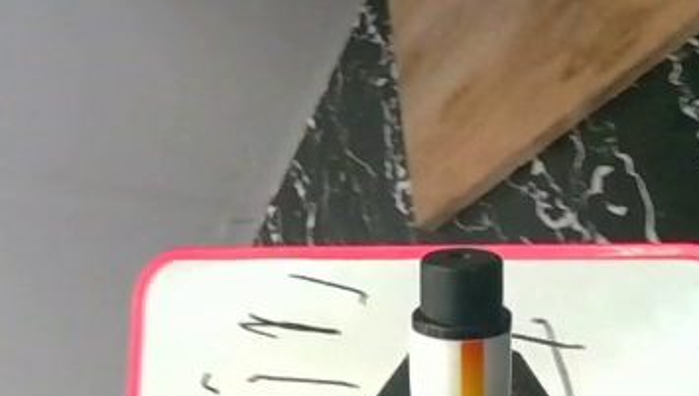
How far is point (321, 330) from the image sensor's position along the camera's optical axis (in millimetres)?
361

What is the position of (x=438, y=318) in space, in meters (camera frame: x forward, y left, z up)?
(0.091, -0.010, -0.013)

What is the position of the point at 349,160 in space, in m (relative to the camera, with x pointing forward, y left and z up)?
(0.661, -0.002, 0.028)

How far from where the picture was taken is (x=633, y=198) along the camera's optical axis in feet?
1.240

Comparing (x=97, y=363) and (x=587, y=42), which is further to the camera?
(x=97, y=363)

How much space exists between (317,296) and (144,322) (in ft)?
0.308

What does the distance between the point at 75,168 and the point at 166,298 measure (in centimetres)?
37.3

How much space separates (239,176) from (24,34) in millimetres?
212

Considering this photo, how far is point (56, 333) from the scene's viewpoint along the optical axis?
887mm

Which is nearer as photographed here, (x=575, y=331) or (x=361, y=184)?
(x=575, y=331)

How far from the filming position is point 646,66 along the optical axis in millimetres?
375

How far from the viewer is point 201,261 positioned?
0.398 m

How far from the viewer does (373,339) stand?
348mm

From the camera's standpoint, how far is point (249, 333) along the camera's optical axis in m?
0.380

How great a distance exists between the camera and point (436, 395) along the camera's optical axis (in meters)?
0.091

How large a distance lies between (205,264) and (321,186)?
0.310 metres

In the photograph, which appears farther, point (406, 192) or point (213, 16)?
point (213, 16)

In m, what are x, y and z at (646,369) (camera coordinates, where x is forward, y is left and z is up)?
(0.289, -0.106, -0.061)

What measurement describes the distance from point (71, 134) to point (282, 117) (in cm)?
16.6

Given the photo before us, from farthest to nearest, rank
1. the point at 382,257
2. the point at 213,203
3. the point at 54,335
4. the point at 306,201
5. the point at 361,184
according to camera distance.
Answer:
the point at 54,335
the point at 213,203
the point at 306,201
the point at 361,184
the point at 382,257

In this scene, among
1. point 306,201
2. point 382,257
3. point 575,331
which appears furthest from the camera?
point 306,201

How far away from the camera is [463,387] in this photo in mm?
89

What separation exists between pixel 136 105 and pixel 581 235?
42.2 cm
